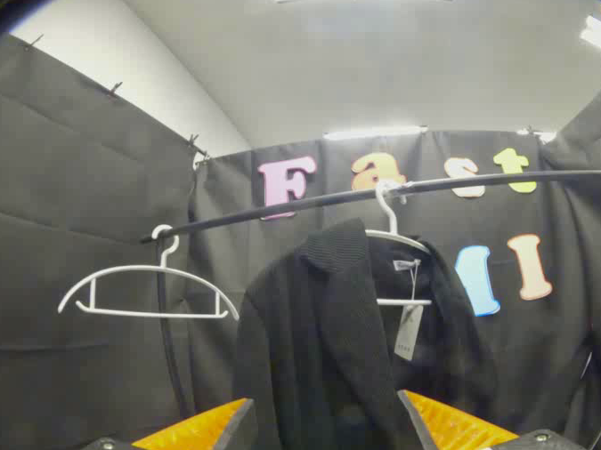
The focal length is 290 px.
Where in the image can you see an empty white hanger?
(143, 293)

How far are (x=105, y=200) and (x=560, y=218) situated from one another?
1739 millimetres

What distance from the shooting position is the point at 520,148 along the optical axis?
97.7 cm

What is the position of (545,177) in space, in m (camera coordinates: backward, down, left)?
(-0.349, -0.111, -0.413)

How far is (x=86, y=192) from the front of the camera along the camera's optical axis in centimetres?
78.5

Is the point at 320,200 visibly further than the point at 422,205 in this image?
No

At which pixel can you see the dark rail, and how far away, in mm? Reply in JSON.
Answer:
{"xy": [465, 181], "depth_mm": 389}

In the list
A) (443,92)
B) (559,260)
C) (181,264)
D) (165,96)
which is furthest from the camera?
(443,92)

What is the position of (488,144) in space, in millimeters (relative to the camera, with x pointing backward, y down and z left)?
(-1051, -450, -838)

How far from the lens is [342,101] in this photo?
2.649 m

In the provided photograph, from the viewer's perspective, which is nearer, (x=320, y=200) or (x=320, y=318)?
(x=320, y=318)

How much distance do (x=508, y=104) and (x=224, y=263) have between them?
2.994 meters

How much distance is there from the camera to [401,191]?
414mm

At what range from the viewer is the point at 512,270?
2.623 feet

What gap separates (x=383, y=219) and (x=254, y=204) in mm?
607

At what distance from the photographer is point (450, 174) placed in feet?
3.514

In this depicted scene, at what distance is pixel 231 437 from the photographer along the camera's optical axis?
0.281 feet

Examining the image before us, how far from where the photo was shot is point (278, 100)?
106.68 inches

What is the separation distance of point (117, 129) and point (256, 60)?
1.774 metres

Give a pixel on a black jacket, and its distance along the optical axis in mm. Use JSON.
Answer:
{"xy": [322, 351], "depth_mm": 258}
